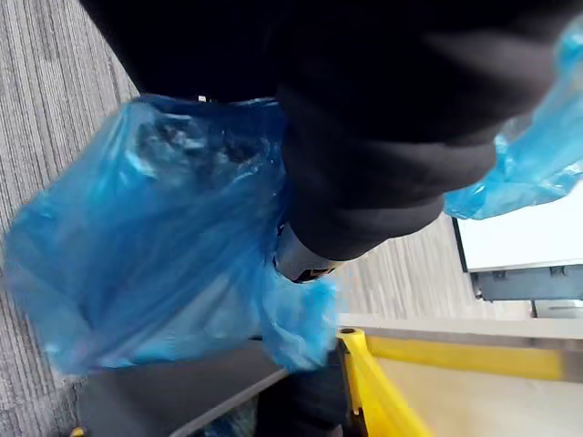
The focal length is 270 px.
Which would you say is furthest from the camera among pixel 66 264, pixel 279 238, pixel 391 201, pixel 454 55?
pixel 66 264

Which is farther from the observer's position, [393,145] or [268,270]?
[268,270]

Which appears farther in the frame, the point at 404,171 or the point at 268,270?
the point at 268,270

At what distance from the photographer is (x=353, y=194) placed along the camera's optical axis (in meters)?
0.070

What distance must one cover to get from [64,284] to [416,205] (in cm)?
18.7

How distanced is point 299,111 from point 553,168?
0.134 m

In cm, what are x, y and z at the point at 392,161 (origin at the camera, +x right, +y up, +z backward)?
(2.1, 1.5, -6.3)

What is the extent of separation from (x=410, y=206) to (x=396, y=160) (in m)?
0.016

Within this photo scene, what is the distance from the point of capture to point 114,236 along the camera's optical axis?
12.9 cm

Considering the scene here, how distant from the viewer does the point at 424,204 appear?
2.97 inches

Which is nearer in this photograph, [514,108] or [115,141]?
[514,108]

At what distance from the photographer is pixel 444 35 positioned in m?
0.046

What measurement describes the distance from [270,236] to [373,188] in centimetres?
5.9

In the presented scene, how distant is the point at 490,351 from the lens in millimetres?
320

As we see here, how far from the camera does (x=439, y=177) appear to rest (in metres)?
0.065

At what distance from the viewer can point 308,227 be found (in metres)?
0.089

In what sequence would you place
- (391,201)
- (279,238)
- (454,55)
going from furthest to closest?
(279,238)
(391,201)
(454,55)

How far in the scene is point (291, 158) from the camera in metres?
0.081

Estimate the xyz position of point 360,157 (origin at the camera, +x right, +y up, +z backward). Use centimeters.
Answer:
(1.4, 1.6, -6.5)

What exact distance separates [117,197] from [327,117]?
4.42 inches

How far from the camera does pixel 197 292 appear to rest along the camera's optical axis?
12.9cm

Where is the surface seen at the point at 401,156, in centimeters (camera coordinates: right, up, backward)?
(2.3, 1.6, -6.2)
